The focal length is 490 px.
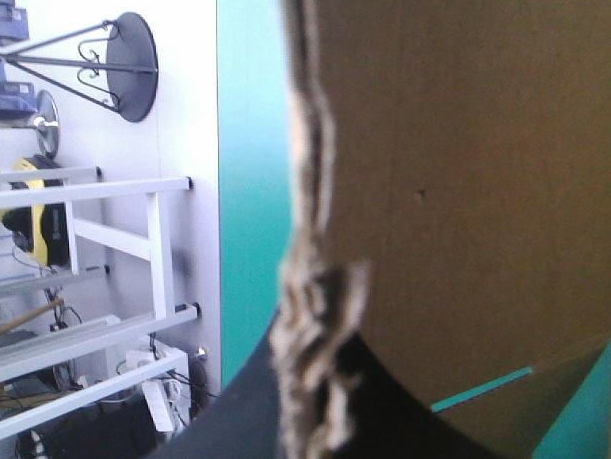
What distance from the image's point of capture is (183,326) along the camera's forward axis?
2.27 metres

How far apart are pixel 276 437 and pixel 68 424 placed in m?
2.50

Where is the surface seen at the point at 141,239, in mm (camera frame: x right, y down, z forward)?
(-748, 45, 2268)

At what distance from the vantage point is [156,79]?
2.06 m

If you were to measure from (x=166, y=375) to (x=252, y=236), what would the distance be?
1947 mm

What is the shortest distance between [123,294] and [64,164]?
893 millimetres

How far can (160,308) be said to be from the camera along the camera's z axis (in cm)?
222.3

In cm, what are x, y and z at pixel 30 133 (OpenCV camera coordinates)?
(-181.8, -63.8, 327.3)

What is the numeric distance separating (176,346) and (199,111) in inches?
44.01

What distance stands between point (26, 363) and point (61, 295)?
1.57 meters

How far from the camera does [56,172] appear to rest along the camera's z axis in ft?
8.70

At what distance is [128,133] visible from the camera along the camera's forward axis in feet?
7.68

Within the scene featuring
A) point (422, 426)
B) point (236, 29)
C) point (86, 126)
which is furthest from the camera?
point (86, 126)

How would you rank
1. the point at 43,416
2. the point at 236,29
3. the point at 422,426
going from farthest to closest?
the point at 43,416
the point at 236,29
the point at 422,426

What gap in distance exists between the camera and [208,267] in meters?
2.04

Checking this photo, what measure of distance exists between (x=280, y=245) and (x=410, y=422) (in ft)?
1.37

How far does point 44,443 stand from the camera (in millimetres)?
2122

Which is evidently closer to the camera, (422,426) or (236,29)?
(422,426)

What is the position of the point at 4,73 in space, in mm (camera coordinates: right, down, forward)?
(-1104, -574, 1807)

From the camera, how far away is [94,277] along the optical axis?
289.1 cm

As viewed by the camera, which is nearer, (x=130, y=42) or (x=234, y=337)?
(x=234, y=337)

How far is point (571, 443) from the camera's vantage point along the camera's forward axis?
0.32 metres

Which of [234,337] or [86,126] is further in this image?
[86,126]
